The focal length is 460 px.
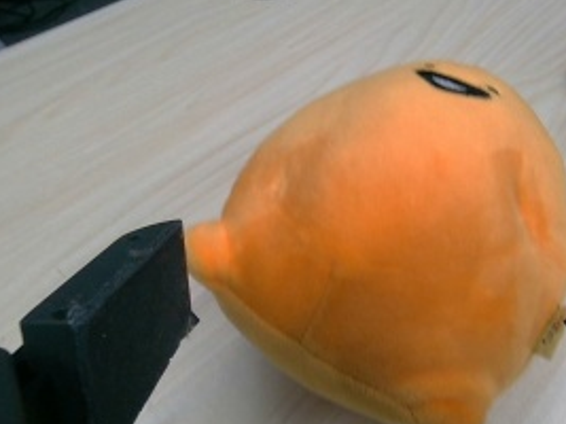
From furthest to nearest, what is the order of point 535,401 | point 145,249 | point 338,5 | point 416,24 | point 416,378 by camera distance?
point 338,5 → point 416,24 → point 535,401 → point 416,378 → point 145,249

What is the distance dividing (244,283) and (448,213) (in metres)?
0.064

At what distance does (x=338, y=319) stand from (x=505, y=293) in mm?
48

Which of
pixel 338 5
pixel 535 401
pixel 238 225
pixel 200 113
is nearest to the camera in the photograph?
pixel 238 225

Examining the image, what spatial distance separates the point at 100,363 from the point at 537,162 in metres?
0.137

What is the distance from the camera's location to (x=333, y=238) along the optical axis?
12.6 cm

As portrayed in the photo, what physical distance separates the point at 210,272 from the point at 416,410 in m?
0.073

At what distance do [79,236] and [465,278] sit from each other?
220mm

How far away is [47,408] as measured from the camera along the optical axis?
6.6 centimetres

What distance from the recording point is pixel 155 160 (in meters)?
0.303

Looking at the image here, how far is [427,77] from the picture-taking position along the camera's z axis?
0.150m

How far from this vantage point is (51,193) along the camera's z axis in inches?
11.59

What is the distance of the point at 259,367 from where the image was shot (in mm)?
207

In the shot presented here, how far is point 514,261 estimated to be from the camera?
0.413 feet

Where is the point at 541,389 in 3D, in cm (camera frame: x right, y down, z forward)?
(11.0, 7.6, 18.3)

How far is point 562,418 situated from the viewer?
0.175 metres

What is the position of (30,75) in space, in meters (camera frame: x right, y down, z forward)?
(-0.194, -0.106, 0.381)

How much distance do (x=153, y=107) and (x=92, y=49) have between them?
0.105 metres

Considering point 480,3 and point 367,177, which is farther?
point 480,3

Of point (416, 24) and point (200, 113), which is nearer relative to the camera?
point (200, 113)

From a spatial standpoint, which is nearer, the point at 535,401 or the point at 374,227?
the point at 374,227

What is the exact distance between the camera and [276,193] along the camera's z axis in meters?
0.146

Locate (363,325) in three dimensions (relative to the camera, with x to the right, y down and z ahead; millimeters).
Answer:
(22, 31, 123)
